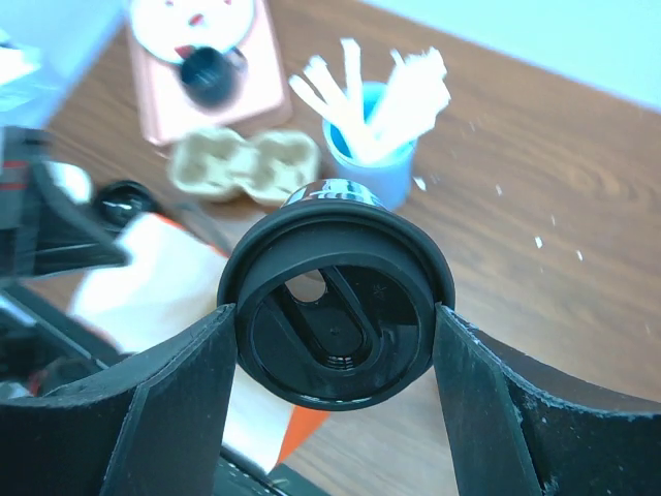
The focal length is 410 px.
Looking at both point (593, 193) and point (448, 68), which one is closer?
point (593, 193)

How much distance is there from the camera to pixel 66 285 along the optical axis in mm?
638

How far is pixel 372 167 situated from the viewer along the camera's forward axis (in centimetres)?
47.4

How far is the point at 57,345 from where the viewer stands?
613 mm

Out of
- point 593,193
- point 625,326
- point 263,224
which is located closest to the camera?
point 263,224

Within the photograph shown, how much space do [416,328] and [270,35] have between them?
0.688 m

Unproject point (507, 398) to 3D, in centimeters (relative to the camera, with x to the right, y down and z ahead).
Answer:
(3.1, 2.6, 7.4)

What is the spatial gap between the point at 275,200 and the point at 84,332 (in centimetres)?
36.2

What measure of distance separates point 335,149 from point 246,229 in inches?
8.60

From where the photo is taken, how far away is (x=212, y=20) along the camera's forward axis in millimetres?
702

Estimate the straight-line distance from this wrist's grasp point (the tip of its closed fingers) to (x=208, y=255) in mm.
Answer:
234

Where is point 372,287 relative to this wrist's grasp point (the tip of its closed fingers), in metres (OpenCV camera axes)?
(0.013, -0.006, -0.007)

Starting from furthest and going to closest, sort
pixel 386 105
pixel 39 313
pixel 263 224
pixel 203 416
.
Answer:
1. pixel 39 313
2. pixel 386 105
3. pixel 263 224
4. pixel 203 416

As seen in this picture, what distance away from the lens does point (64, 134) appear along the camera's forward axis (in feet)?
2.324

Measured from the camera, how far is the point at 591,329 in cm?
54.1

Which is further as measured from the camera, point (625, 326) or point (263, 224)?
point (625, 326)

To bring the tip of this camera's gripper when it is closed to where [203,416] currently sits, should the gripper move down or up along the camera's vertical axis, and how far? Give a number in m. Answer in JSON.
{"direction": "down", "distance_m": 0.021}

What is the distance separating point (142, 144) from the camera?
0.685 meters

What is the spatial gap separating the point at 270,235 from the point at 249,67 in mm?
632

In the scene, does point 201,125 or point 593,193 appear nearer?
point 593,193

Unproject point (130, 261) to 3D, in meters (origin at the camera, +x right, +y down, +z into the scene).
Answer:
(-0.179, 0.006, 0.347)

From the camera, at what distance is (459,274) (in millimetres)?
577

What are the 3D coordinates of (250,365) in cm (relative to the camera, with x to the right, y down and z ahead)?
(-3.1, 3.9, 14.2)

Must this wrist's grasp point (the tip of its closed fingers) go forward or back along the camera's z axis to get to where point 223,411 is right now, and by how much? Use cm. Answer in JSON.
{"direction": "back", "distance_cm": 3.7}

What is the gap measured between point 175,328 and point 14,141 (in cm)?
17.4

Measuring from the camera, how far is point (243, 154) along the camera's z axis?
0.586 metres

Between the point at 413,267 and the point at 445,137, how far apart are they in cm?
54.5
